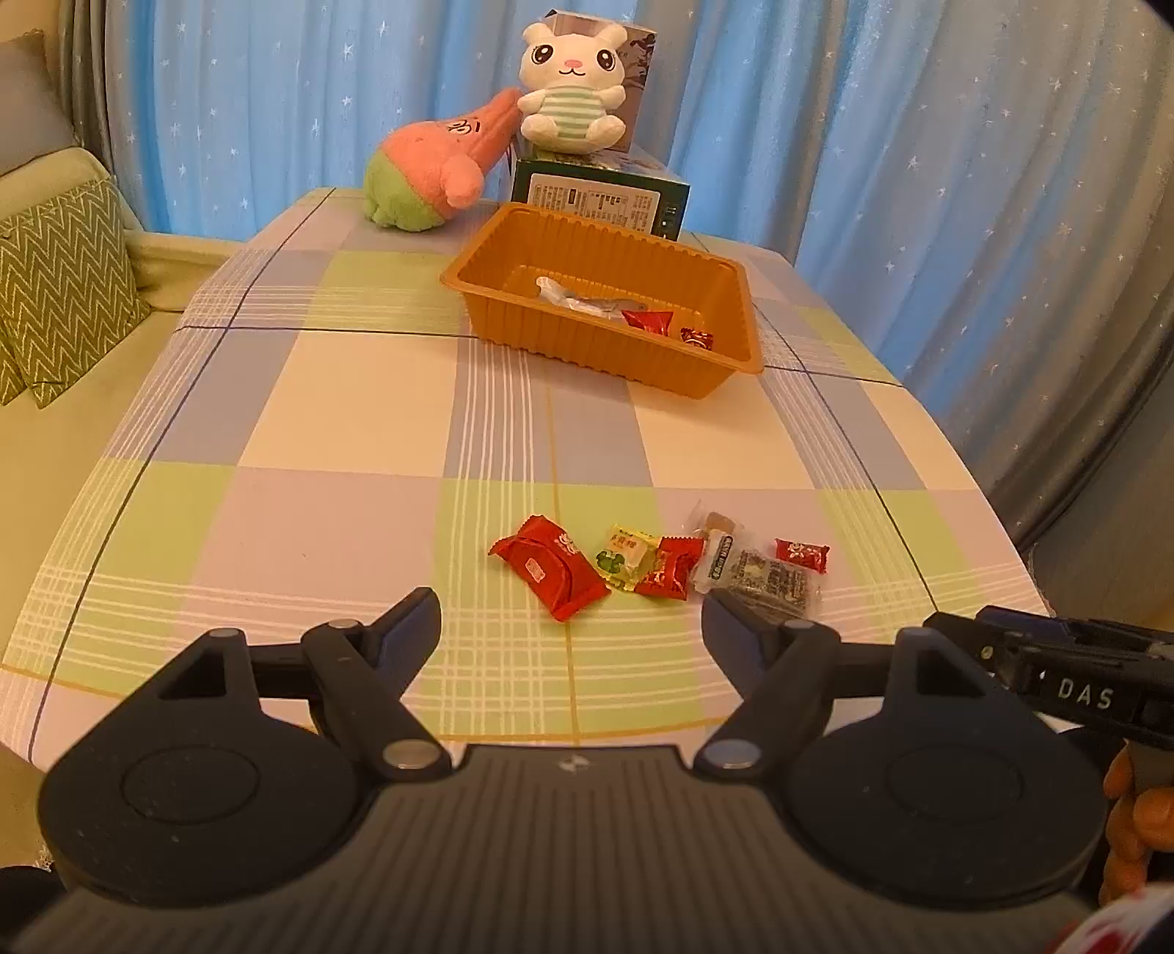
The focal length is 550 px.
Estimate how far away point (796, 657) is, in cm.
8.3
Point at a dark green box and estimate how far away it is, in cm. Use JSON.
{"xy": [629, 190], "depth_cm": 57.3}
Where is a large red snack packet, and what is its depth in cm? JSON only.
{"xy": [540, 551], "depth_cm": 30.0}
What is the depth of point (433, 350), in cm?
45.7
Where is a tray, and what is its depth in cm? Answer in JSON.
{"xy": [523, 243], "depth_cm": 56.9}
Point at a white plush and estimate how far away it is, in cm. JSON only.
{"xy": [572, 74], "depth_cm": 50.7}
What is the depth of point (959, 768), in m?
0.047
